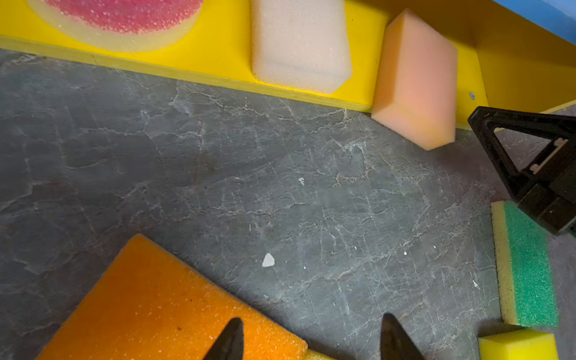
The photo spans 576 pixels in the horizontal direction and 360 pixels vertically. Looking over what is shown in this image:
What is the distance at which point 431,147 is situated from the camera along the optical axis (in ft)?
0.876

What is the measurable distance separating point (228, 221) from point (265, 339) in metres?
0.069

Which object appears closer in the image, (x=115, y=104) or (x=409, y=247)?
(x=115, y=104)

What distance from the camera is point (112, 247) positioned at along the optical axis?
0.555 ft

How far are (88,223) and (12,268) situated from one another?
0.110 ft

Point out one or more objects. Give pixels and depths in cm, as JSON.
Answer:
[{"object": "off-white sponge", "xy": [298, 7], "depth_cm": 20.3}]

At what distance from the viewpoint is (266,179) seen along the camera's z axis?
0.693ft

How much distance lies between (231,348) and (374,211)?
185mm

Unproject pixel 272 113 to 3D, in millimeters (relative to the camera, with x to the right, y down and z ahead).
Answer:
(-11, -48, 223)

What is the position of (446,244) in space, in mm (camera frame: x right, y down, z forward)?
(154, 58, 272)

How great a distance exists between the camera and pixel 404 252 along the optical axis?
250 mm

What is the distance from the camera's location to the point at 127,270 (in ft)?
0.499

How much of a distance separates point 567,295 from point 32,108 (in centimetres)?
54.6

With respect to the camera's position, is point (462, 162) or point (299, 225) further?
point (462, 162)

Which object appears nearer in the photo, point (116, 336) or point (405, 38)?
point (116, 336)

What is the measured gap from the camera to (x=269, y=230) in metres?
0.206

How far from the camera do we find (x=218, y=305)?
0.539 ft

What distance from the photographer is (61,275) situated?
0.159 metres
